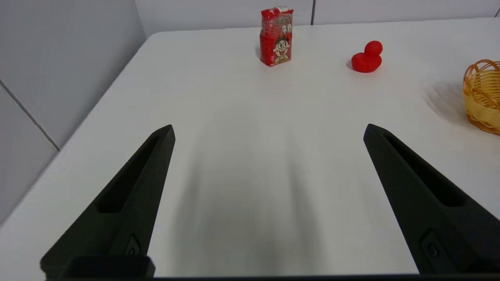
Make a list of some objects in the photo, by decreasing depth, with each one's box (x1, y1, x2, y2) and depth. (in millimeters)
red milk carton: [260, 6, 293, 66], 412 mm
red rubber duck: [351, 41, 382, 73], 402 mm
yellow wicker basket: [463, 60, 500, 135], 272 mm

